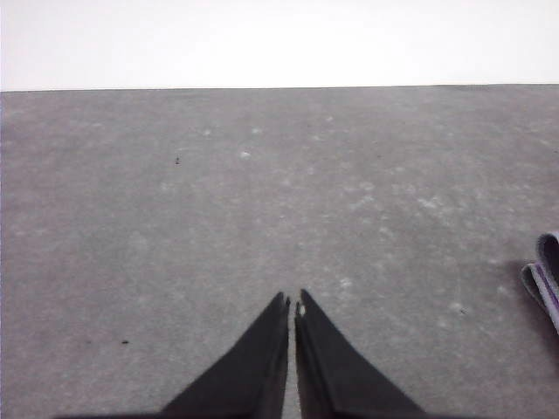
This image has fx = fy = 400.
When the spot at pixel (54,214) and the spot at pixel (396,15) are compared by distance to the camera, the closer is the spot at pixel (54,214).
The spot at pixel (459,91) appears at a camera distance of 28.0 inches.
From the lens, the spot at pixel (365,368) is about 3.2 inches away.
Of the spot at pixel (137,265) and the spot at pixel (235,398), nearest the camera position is the spot at pixel (235,398).
